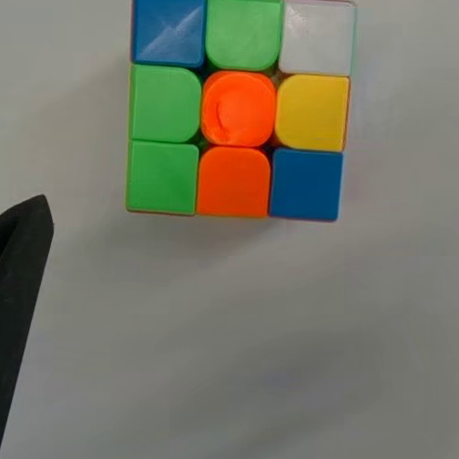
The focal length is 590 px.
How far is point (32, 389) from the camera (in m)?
0.221
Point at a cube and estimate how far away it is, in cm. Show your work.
Pixel: (241, 57)
Endpoints: (129, 100), (348, 111)
Size in the image = √((348 − 129)² + (111 − 100)²) = 219 px
Real size ≈ 5.5 cm
Distance from the camera = focal length × real size ÷ size in the image = 590 × 5.5 ÷ 219 = 14.8 cm
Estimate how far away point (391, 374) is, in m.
0.222
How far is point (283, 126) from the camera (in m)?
0.149
